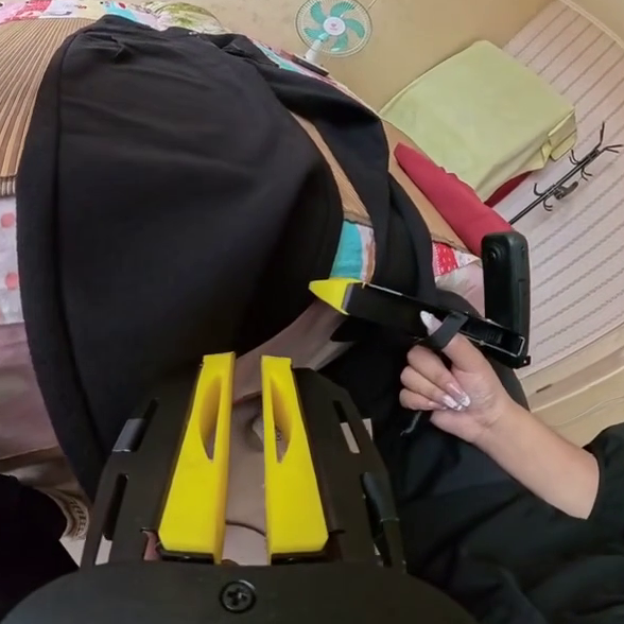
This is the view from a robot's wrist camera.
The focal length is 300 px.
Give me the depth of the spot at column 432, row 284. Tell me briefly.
Roughly 0.396 meters.
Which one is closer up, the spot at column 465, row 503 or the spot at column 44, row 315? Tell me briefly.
Pretty sure it's the spot at column 44, row 315.
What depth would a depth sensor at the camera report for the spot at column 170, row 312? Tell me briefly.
Maybe 0.153 meters.
